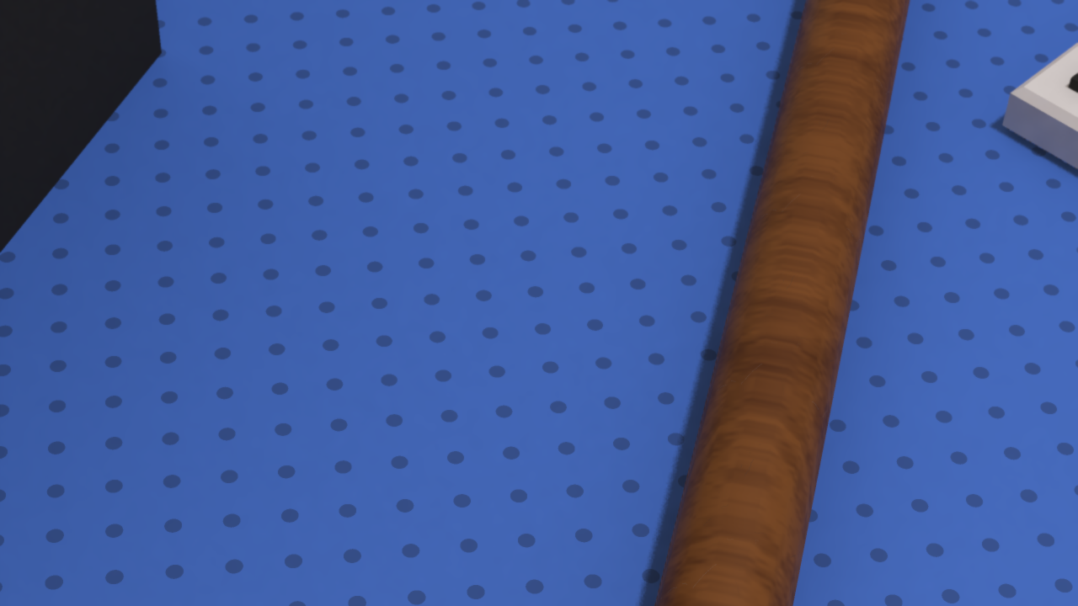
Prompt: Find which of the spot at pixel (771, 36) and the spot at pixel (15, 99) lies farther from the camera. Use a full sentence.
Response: For the spot at pixel (771, 36) versus the spot at pixel (15, 99), the deeper object is the spot at pixel (771, 36).

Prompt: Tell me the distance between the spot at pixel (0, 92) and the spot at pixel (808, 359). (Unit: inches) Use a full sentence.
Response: The distance of the spot at pixel (0, 92) from the spot at pixel (808, 359) is about 7.1 in.

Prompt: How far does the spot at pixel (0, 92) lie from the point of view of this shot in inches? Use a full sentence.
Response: Looking through the camera, the spot at pixel (0, 92) is about 18.1 in away.

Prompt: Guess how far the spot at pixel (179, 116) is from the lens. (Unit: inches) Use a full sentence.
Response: The distance from the camera to the spot at pixel (179, 116) comes out to 20.3 in.

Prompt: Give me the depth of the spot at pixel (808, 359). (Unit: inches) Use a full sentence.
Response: Looking through the camera, the spot at pixel (808, 359) is about 17.1 in away.

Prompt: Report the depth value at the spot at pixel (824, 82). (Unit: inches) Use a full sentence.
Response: The distance from the camera to the spot at pixel (824, 82) is 19.4 in.

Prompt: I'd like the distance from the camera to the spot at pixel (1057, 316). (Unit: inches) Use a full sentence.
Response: The range from the camera to the spot at pixel (1057, 316) is 18.9 in.

